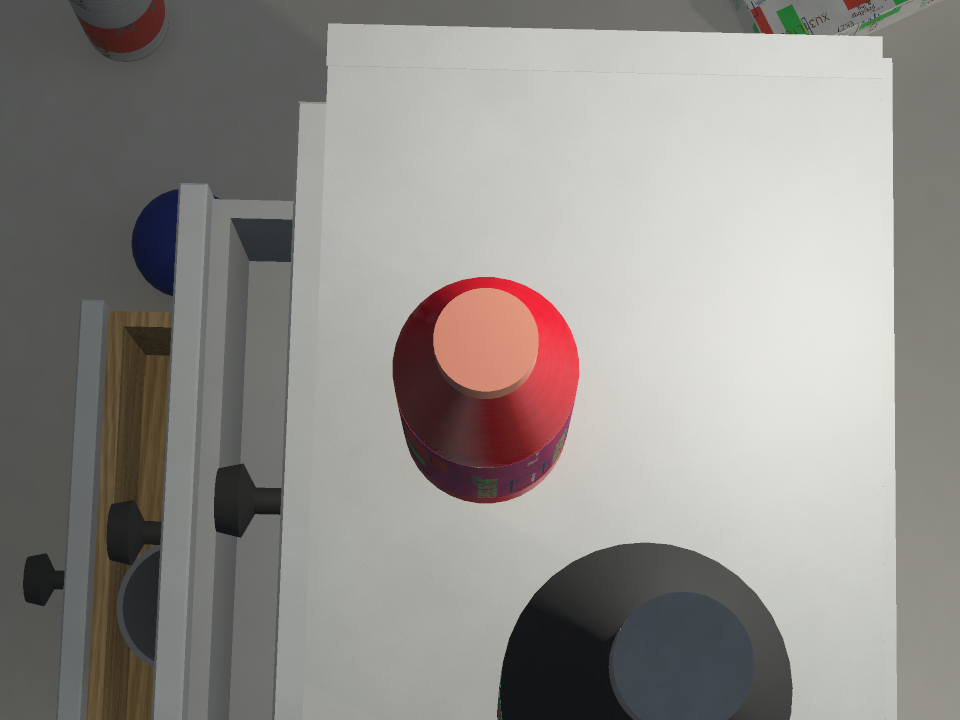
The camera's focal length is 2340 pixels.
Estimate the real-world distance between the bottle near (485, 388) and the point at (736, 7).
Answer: 0.85 m
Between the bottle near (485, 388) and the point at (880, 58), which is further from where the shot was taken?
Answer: the point at (880, 58)
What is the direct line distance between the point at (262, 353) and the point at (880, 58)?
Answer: 0.34 m
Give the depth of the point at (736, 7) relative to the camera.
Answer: 1.47 m
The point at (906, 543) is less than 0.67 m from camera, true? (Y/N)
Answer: N
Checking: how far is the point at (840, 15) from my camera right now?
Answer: 1.44 m
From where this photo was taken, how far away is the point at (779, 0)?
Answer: 1.44 m
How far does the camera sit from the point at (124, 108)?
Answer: 1.47 m
